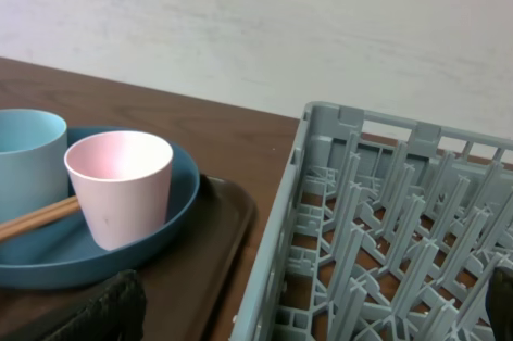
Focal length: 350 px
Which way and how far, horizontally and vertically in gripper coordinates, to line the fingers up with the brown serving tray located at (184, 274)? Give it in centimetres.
Shift 10cm left and 13cm down.
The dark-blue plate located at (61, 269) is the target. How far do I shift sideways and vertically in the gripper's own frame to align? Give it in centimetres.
You'd move 16cm left and 9cm down.
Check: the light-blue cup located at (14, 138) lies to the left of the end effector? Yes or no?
yes
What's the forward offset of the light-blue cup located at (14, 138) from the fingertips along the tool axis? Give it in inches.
8in more.
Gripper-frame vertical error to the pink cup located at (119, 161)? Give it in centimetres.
It's 5cm down in the gripper's frame.
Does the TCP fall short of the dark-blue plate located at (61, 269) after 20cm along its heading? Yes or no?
no
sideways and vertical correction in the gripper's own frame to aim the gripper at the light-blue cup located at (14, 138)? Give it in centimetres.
Move the gripper 25cm left and 3cm down.
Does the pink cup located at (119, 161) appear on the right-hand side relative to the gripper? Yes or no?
no
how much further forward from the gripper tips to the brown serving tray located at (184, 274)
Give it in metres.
Around 0.16m forward.
